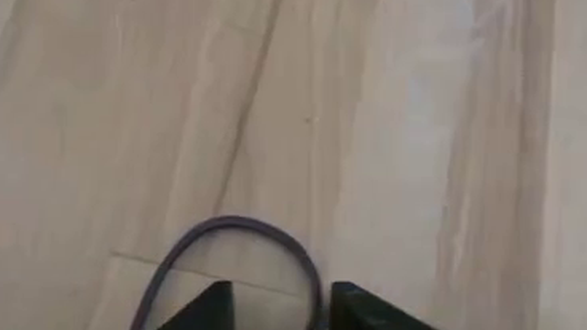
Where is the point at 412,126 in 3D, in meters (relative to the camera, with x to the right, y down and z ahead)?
(0.026, -0.008, 0.121)

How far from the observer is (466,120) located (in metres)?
0.123

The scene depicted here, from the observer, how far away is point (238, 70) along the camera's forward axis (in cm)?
12.1

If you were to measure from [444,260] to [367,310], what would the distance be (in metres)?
0.027

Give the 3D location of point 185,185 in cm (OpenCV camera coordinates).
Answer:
(-2.3, 0.4, 10.8)

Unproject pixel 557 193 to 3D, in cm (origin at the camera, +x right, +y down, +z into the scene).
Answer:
(5.6, 0.7, 11.9)

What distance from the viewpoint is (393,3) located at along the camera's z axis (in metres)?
0.133

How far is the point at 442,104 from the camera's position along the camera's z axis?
0.407 ft

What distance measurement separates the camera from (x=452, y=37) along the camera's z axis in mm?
131

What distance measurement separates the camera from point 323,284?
10.4 centimetres

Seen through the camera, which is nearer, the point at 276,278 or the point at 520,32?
the point at 276,278

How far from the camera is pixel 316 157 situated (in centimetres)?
11.5

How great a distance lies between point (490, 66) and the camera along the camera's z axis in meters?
0.129

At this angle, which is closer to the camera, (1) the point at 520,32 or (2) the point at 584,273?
(2) the point at 584,273

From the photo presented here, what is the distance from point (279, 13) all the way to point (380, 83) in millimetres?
29

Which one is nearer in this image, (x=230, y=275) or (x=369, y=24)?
(x=230, y=275)

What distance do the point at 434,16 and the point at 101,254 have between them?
0.313 ft

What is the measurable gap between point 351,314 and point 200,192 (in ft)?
0.132

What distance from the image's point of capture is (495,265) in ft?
0.364

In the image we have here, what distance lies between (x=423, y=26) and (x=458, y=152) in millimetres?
33
